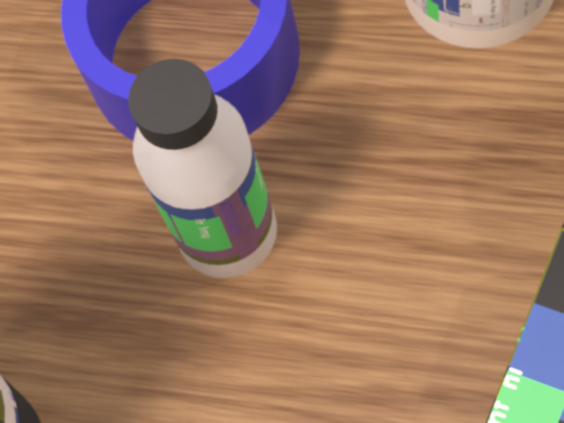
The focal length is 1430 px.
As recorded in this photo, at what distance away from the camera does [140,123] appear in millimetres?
503

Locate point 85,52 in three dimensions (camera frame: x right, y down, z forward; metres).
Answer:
(-0.083, -0.067, 0.608)

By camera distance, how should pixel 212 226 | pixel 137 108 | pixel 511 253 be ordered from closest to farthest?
1. pixel 137 108
2. pixel 212 226
3. pixel 511 253

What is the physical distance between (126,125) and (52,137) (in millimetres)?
42

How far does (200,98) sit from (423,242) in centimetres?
14.5

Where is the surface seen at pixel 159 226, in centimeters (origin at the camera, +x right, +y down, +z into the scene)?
(-5.3, 0.7, 62.4)

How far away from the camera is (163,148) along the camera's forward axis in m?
0.512

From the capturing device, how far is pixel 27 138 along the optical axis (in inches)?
25.59

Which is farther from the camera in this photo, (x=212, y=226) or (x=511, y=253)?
(x=511, y=253)

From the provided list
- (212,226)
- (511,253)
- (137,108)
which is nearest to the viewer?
(137,108)

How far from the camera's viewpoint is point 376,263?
0.604 metres

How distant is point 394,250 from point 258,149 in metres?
0.078

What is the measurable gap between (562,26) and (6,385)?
288 millimetres

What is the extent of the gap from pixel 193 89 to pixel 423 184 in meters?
0.147

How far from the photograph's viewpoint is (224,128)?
0.523 metres

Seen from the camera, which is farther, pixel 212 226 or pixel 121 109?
pixel 121 109

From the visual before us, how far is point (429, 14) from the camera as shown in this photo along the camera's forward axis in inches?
24.76

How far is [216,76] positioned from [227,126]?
74mm

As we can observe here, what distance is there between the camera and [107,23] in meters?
0.647

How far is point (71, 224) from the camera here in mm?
630

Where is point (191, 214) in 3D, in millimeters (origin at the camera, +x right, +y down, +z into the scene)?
(-35, 1, 548)

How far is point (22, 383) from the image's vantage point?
1.979 feet
